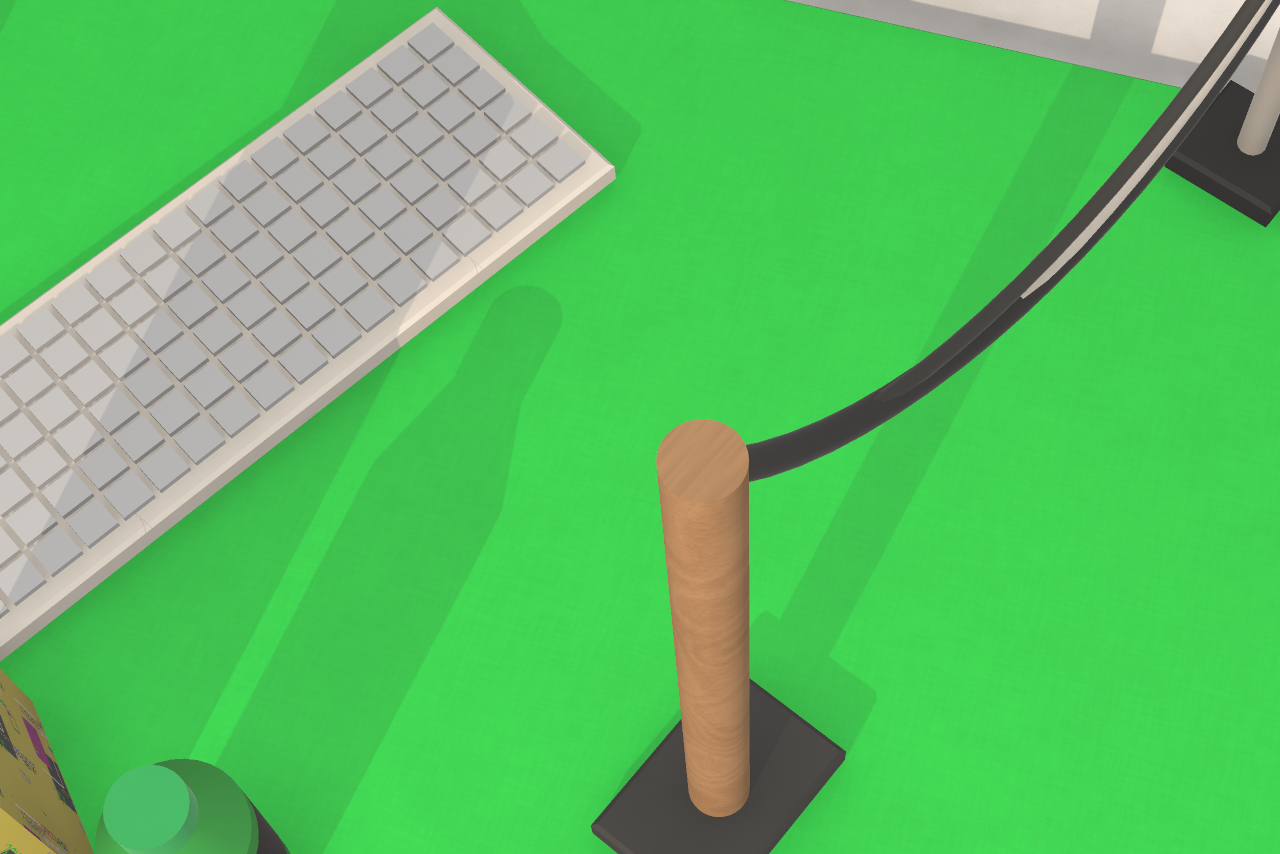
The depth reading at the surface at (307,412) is 34.6 in.
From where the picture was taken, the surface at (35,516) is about 33.6 in away.
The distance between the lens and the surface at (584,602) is 33.1 in.
